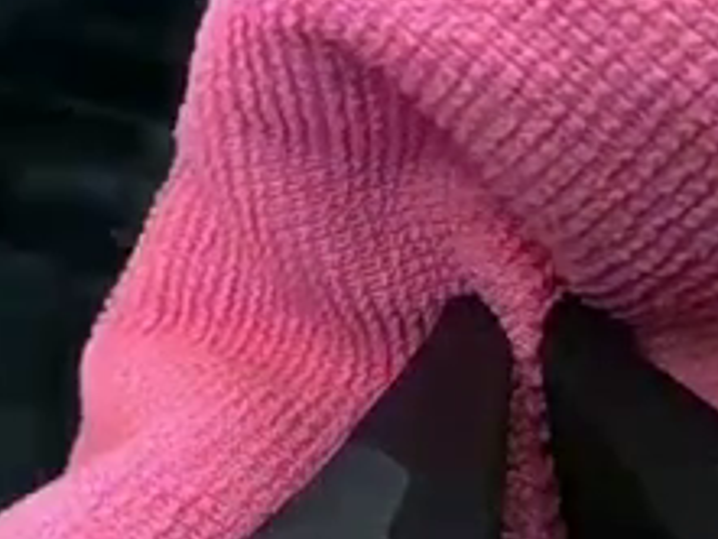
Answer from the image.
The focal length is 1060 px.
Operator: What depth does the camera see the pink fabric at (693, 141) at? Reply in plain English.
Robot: Relative to the camera, the pink fabric at (693, 141) sits at a depth of 8.1 centimetres.
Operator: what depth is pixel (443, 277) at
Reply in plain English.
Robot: Relative to the camera, pixel (443, 277) sits at a depth of 9.7 centimetres.
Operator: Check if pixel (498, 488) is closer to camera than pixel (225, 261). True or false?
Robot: true
